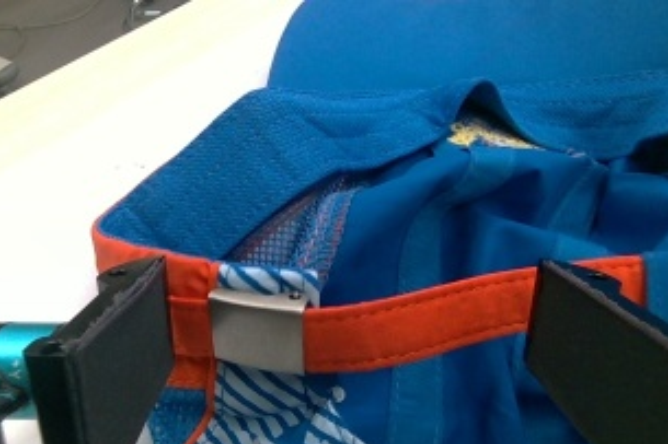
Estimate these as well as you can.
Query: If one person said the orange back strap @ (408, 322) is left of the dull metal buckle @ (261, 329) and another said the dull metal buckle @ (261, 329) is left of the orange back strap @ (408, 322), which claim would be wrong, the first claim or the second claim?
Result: The first claim.
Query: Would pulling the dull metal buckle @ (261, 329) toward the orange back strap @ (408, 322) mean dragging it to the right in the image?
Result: Yes.
